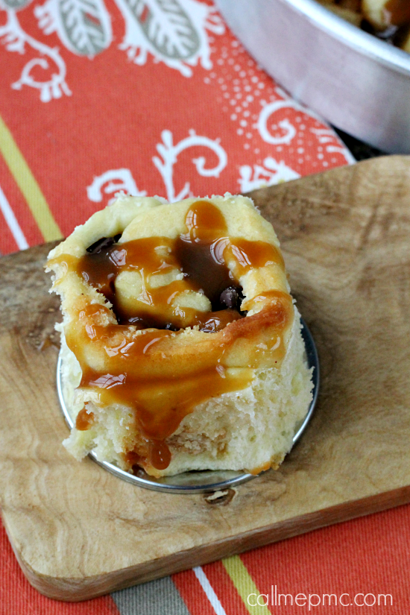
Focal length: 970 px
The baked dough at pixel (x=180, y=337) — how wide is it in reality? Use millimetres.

72 millimetres

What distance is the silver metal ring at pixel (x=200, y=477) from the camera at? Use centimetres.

30.2 centimetres

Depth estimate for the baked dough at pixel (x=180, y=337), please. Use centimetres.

27.9 centimetres

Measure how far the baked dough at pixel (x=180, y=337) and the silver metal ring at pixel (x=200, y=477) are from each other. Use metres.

0.050 metres

